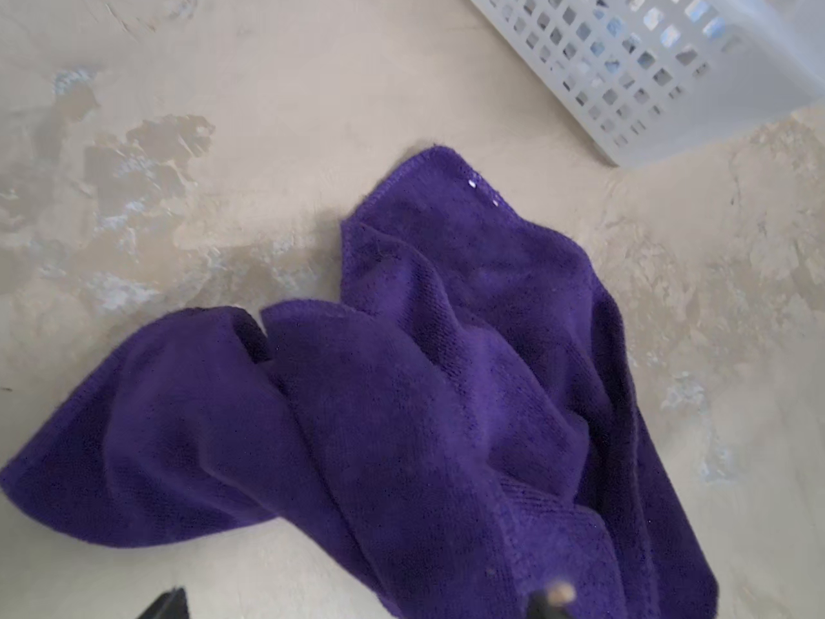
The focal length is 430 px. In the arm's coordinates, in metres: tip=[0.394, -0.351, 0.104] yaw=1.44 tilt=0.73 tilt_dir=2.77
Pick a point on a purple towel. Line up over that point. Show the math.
Purple towel: pixel (432, 386)
Going straight down, the gripper lands at: (330, 541)
Error right in the image ≈ 0.030 m
Error up in the image ≈ 0.040 m
Image right, in the arm's axes = (cos(yaw), sin(yaw)) = (cos(1.44), sin(1.44)) = (0.130, 0.991)
Image up, in the arm's axes = (-sin(yaw), cos(yaw)) = (-0.991, 0.130)
Move = error right × image right + error up × image up = 0.030 × (0.130, 0.991) + 0.040 × (-0.991, 0.130) = (-0.036, 0.035) m
Target = tip + move = (0.394, -0.351) + (-0.036, 0.035) = (0.358, -0.316) m
Length of the move = √((-0.036)² + 0.035²) = 0.050 m
Lined up already (within 0.02 m)? 0.050 ≥ 0.02, so no
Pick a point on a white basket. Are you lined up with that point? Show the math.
White basket: pixel (634, 38)
Going straight down, the gripper lands at: (330, 541)
Error right in the image ≈ 0.143 m
Error up in the image ≈ 0.194 m
Image right, in the arm's axes = (cos(yaw), sin(yaw)) = (cos(1.44), sin(1.44)) = (0.130, 0.991)
Image up, in the arm's axes = (-sin(yaw), cos(yaw)) = (-0.991, 0.130)
Move = error right × image right + error up × image up = 0.143 × (0.130, 0.991) + 0.194 × (-0.991, 0.130) = (-0.174, 0.167) m
Target = tip + move = (0.394, -0.351) + (-0.174, 0.167) = (0.220, -0.184) m
Length of the move = √((-0.174)² + 0.167²) = 0.241 m
Lined up (within 0.02 m)? 0.241 ≥ 0.02, so no
